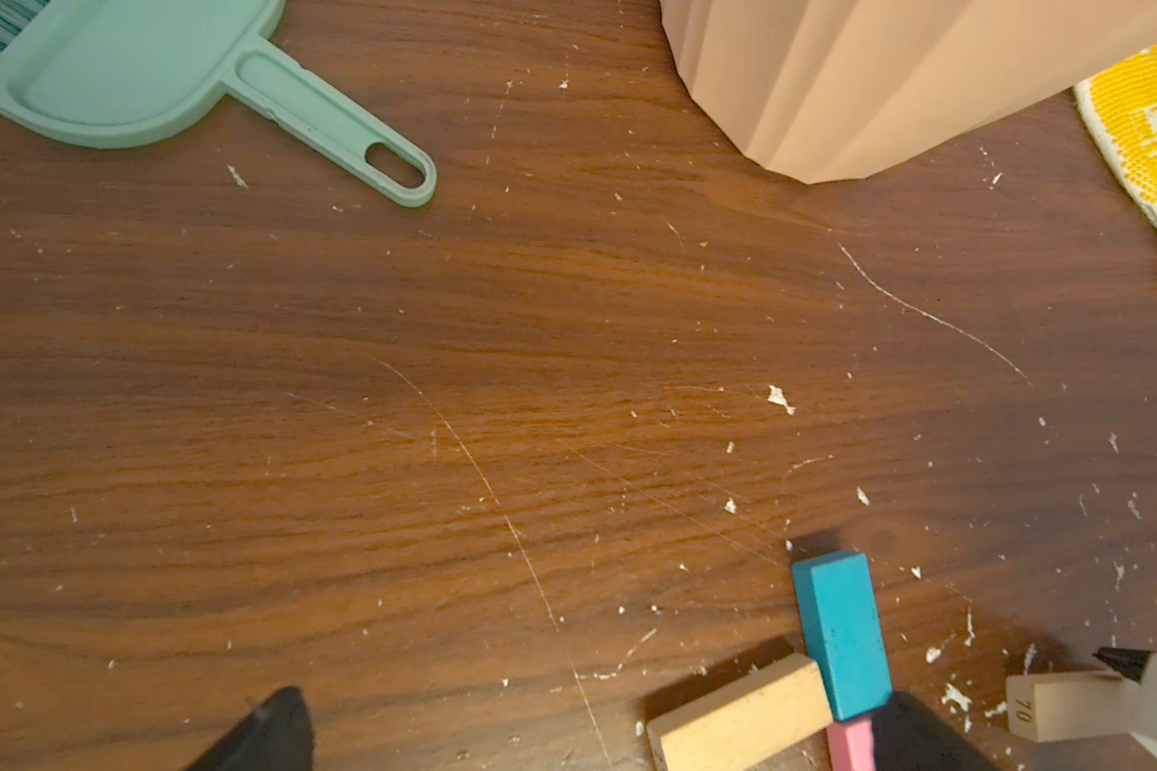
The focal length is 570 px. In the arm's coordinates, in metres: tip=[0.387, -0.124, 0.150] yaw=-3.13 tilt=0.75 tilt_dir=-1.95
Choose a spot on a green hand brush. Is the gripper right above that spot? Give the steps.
Green hand brush: at (121, 19)
Where the gripper would land: (467, 585)
Gap right in the picture ≈ -0.129 m
Gap up in the picture ≈ 0.185 m
Picture right, in the arm's axes = (cos(yaw), sin(yaw)) = (cos(-3.13), sin(-3.13)) = (-1.000, -0.012)
Picture up, in the arm's axes = (-sin(yaw), cos(yaw)) = (0.012, -1.000)
Move = gap right × picture right + gap up × picture up = -0.129 × (-1.000, -0.012) + 0.185 × (0.012, -1.000) = (0.131, -0.183) m
New position = tip + move = (0.387, -0.124) + (0.131, -0.183) = (0.518, -0.307) m
Distance to move = √(0.131² + (-0.183)²) = 0.225 m
Lined up (within 0.02 m)? 0.225 ≥ 0.02, so no
